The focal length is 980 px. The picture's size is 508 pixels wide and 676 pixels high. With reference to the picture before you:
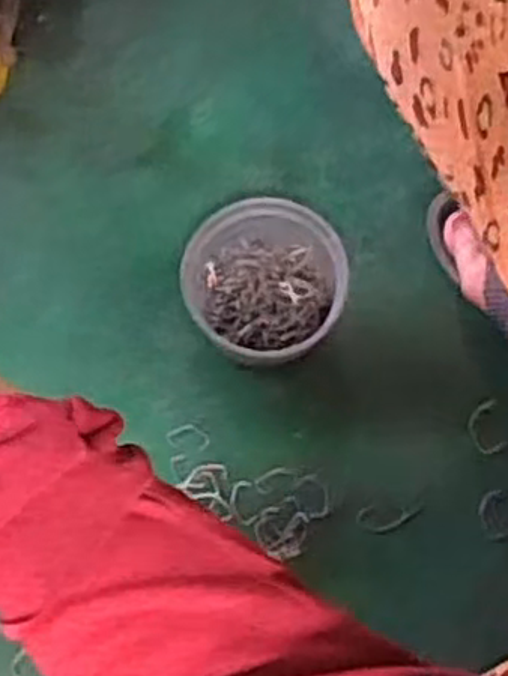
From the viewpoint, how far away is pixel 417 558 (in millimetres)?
688

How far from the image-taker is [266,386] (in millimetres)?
733

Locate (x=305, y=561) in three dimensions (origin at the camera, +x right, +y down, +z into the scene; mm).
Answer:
(36, 155, 685)

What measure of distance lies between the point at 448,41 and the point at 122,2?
0.470 meters

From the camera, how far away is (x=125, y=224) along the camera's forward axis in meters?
0.774

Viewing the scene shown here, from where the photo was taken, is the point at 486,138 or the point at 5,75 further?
the point at 5,75

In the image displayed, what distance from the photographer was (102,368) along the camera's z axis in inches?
28.87

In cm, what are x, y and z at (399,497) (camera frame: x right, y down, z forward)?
(10.4, 11.4, 70.3)

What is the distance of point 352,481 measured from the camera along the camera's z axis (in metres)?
0.707

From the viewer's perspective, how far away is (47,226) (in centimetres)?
77.1

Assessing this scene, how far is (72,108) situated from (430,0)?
441 millimetres

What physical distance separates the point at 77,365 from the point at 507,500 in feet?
1.072

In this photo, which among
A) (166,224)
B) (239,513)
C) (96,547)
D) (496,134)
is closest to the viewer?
(96,547)

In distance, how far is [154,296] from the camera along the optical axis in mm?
753

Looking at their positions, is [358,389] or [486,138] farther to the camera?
[358,389]

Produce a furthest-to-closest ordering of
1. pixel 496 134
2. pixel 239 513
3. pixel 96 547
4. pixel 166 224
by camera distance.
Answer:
pixel 166 224 → pixel 239 513 → pixel 496 134 → pixel 96 547

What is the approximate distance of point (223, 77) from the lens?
0.820m

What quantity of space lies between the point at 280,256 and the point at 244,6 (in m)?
0.253

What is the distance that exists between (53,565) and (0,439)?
4.4 cm

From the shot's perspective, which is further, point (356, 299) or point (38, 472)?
point (356, 299)

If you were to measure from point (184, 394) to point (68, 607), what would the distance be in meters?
0.427

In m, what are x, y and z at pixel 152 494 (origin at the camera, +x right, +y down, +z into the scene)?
(-0.033, 0.052, 0.327)

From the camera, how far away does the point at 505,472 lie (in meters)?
0.703
